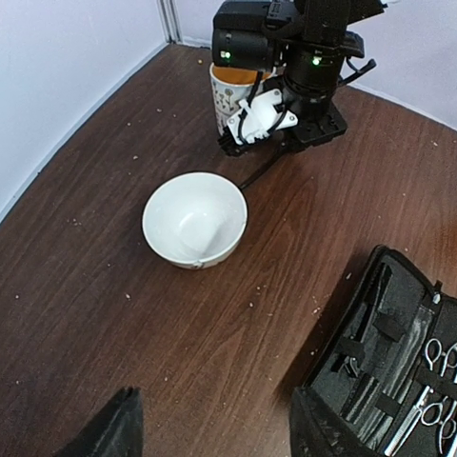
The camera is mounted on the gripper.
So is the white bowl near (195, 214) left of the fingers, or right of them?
left
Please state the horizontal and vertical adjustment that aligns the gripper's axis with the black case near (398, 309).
right 8.4 inches, then down 4.9 inches
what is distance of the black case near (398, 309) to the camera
approximately 12.8 inches
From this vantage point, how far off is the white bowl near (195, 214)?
approximately 16.0 inches
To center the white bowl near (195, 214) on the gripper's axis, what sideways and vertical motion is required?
left 1.0 inches, then down 2.1 inches
